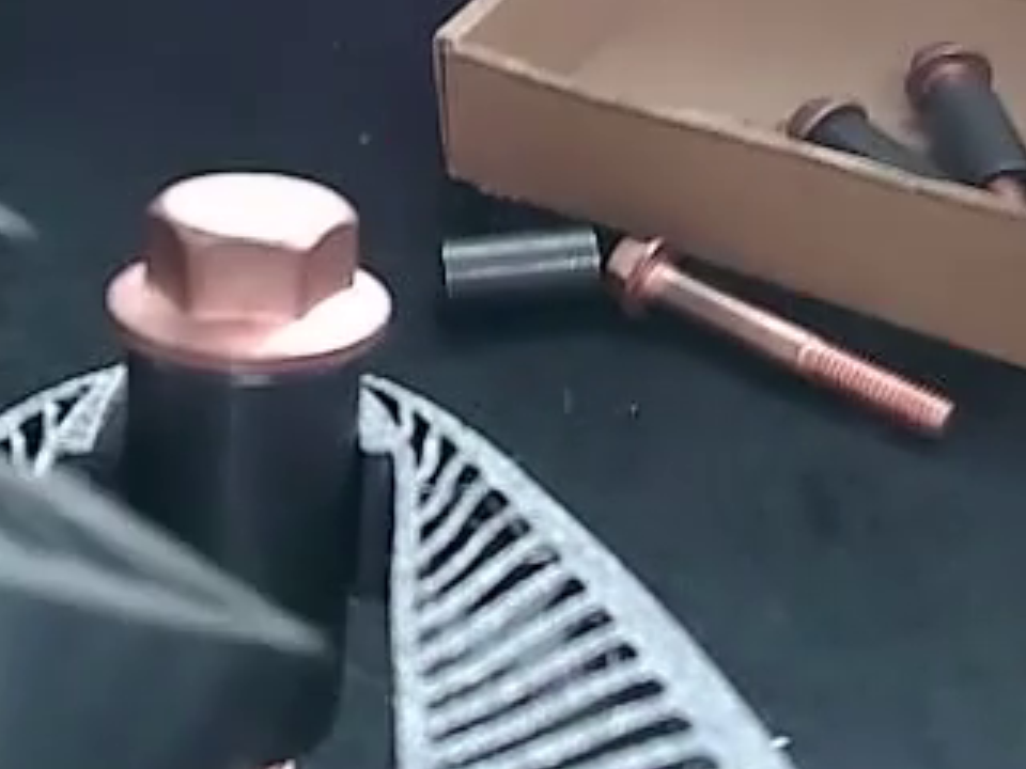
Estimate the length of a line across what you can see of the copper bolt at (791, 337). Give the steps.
Actual span ≈ 7.3 cm
Opposite edges: (609, 260), (951, 406)
Span in the image = sqrt((951 - 609)^2 + (406 - 260)^2) = 372 px
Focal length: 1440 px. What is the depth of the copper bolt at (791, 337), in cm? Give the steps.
Distance from the camera = focal length * actual span / span in the image = 1440 * 7.3 / 372 = 28.3 cm
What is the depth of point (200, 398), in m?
0.11
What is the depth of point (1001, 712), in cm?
23.4
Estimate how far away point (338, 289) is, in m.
0.11
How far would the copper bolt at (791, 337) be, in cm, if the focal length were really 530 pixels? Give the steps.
Distance from the camera = focal length * actual span / span in the image = 530 * 7.3 / 372 = 10.4 cm
